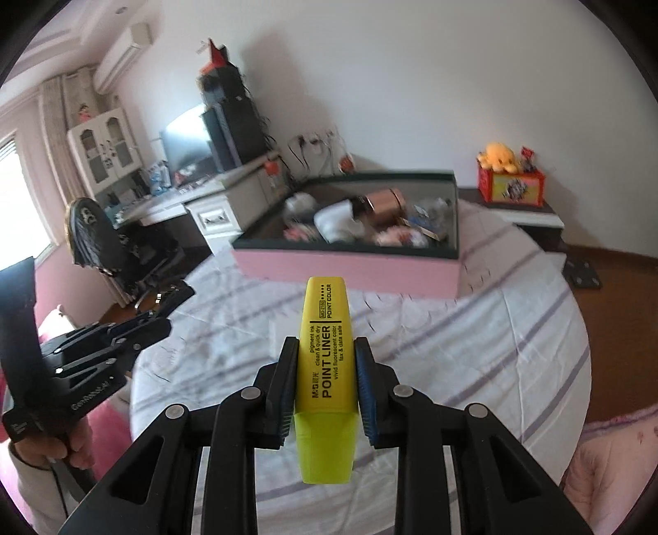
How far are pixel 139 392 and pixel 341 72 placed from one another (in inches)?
55.94

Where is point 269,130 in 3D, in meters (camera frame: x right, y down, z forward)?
(-0.323, -0.894, 1.278)

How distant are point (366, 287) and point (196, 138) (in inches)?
63.05

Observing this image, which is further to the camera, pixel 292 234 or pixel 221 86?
pixel 221 86

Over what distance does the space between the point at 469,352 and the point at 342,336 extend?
136 mm

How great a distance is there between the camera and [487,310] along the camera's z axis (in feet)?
0.662

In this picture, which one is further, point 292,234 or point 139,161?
point 139,161

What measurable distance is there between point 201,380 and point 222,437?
0.203 m

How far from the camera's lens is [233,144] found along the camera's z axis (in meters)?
1.056

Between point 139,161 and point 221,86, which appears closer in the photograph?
point 221,86

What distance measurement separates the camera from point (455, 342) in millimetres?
189

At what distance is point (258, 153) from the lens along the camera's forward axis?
1229mm

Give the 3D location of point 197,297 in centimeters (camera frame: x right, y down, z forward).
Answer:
(-18.4, 2.3, 33.6)

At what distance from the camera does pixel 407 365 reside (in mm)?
188

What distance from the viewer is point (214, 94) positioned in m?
0.933

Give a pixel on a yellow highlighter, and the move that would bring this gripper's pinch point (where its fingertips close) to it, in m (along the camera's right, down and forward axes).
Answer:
(325,362), offset (-0.001, -0.005, -0.033)

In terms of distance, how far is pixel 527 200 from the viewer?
858 mm

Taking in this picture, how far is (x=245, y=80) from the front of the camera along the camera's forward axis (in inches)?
42.55
